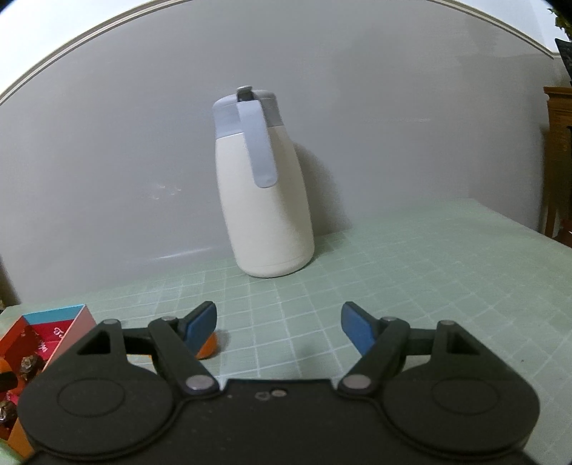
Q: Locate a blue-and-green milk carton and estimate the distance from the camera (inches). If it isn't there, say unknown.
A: unknown
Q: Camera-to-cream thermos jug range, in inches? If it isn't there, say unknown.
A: approx. 13.5 inches
